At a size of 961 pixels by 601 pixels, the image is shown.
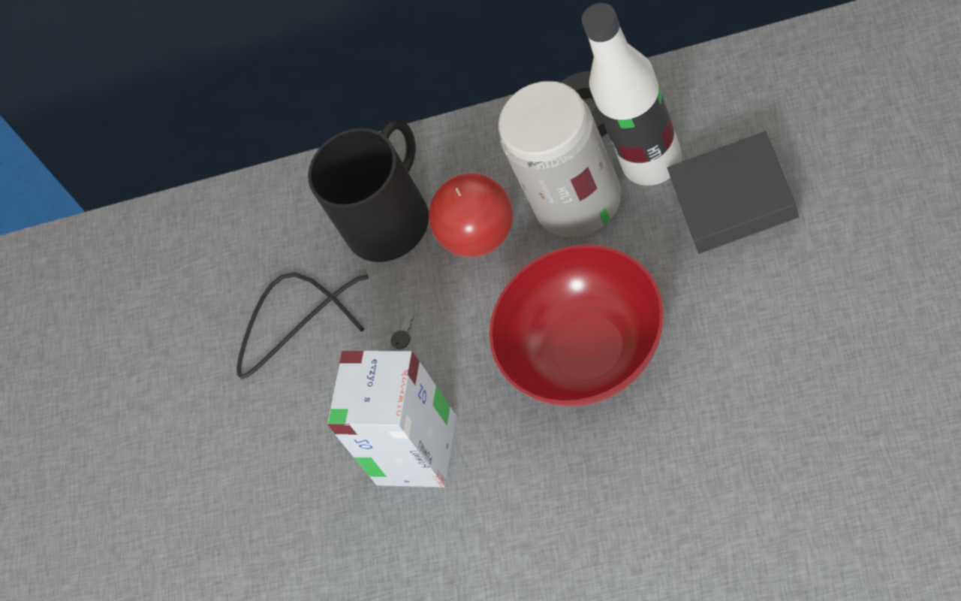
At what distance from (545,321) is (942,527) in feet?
1.363

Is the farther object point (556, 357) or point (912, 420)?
point (556, 357)

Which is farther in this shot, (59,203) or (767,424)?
(59,203)

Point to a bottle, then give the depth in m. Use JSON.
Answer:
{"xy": [629, 101], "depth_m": 1.715}

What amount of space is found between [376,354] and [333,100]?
2.503 ft

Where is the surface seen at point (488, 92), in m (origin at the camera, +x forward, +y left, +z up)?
(2.386, -0.010, 0.262)

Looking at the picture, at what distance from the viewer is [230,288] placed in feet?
6.282

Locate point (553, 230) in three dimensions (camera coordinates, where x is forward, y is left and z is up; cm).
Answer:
(182.2, -7.0, 6.7)

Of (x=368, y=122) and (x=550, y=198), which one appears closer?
(x=550, y=198)

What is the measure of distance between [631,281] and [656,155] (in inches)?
5.08

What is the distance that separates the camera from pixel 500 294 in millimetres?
1757

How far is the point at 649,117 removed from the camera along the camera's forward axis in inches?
68.71

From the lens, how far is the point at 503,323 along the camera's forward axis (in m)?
1.759

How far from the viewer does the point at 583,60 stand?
235.5cm

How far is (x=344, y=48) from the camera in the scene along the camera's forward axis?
7.481ft

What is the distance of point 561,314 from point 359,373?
0.742 ft

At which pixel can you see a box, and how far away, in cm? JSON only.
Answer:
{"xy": [393, 418], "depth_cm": 163.0}

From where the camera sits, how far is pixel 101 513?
72.01 inches

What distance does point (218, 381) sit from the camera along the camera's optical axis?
1.865 meters
